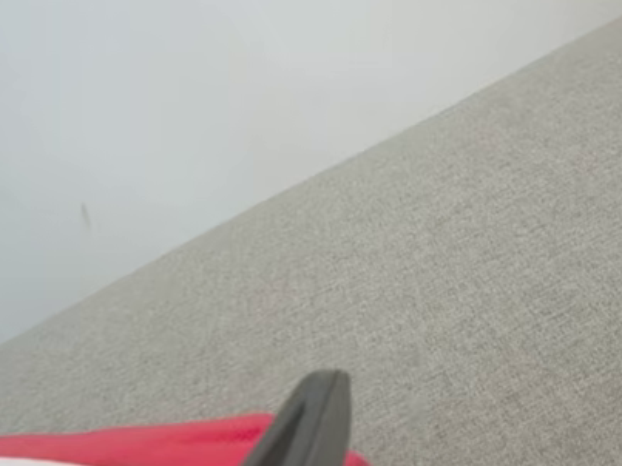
The spot at (432, 364) sits 21.2 cm from the camera.
The range from the camera to the spot at (201, 124) is 61.0 cm.
In the depth comparison of the spot at (564, 60) and the spot at (409, 193), the closer one is the spot at (409, 193).
The estimated depth of the spot at (494, 310) from the camera is 21.8 cm.
The camera sees the spot at (244, 312) at a depth of 30.1 cm.
The scene depth at the spot at (70, 360) is 34.7 cm.
The segment joining the spot at (409, 193) and the spot at (201, 124) has a length of 31.3 cm.
The estimated distance from the spot at (432, 364) to the spot at (494, 310) is 2.6 cm.
